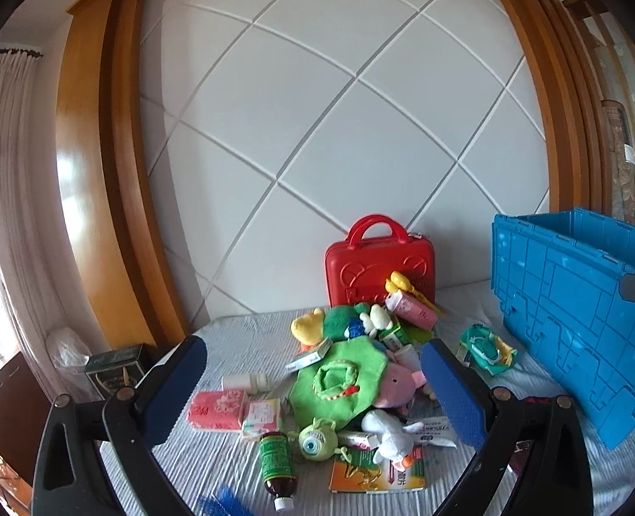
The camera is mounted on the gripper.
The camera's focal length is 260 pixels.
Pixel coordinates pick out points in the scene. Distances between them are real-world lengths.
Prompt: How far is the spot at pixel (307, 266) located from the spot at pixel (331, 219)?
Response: Approximately 16.9 cm

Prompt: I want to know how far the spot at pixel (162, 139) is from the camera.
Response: Approximately 70.5 cm

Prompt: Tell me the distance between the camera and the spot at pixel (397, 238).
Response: Approximately 66.0 cm

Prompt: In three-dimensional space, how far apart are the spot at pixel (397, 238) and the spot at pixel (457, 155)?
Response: Approximately 38.4 cm

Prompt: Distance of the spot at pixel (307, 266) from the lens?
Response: Approximately 83.8 cm

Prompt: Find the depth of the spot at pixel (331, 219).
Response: Approximately 79.2 cm

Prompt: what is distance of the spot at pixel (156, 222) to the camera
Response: Approximately 75.0 cm

